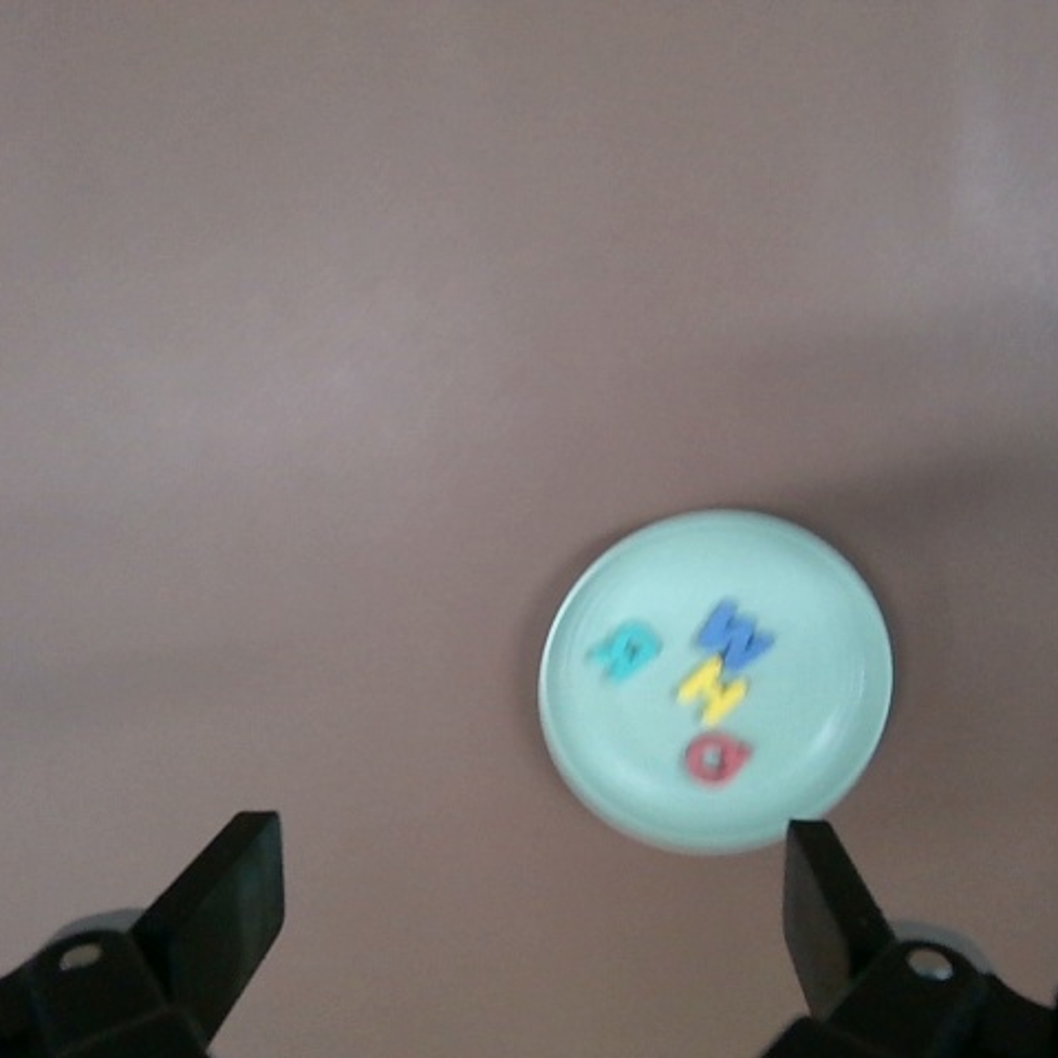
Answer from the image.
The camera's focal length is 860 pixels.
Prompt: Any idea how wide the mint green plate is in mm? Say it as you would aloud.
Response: Two hundred one millimetres

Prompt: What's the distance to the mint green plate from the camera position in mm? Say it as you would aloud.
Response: Five hundred two millimetres

